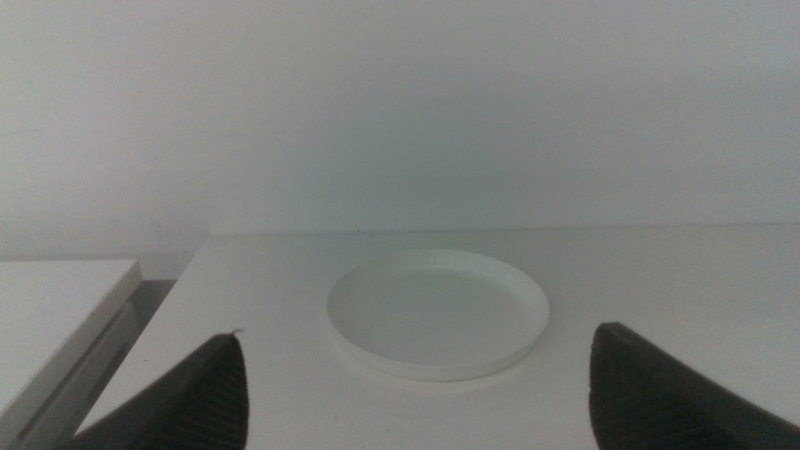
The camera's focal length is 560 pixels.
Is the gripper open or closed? The gripper is open, with a wide gap between its two fingers.
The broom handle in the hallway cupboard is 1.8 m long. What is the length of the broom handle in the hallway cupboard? 1.8 m
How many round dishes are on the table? One
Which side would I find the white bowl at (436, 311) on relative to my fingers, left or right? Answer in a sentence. Compared with the jaws, the white bowl at (436, 311) is off to the right.
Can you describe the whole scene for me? A shallow, round, pale dish sits on a white table in front of a plain, light wall. Two dark gripper fingers reach in from the bottom corners, and part of another white surface is visible on the left. The light is dim and the picture looks a little grainy.
